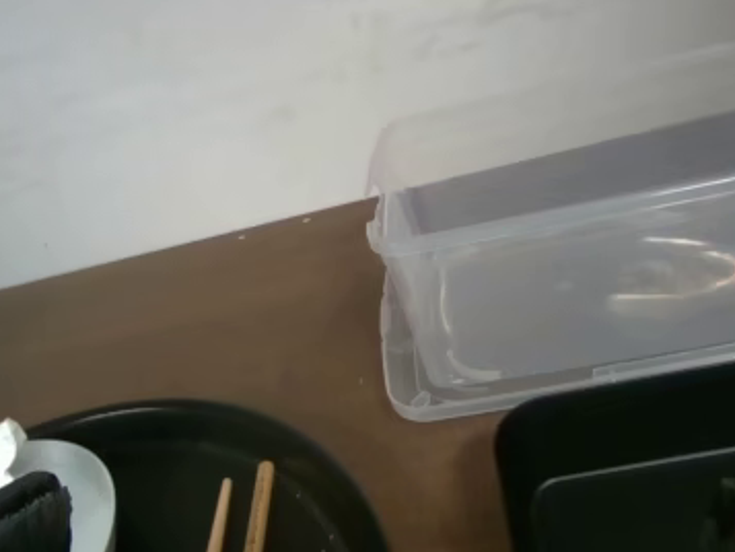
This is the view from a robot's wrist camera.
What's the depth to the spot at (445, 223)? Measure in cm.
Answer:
I'd estimate 48.9 cm.
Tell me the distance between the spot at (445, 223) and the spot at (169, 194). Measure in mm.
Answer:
approx 280 mm
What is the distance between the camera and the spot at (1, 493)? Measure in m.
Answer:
The camera is 0.084 m from the spot at (1, 493).
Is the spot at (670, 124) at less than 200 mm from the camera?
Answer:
No
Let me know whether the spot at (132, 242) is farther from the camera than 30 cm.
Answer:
Yes
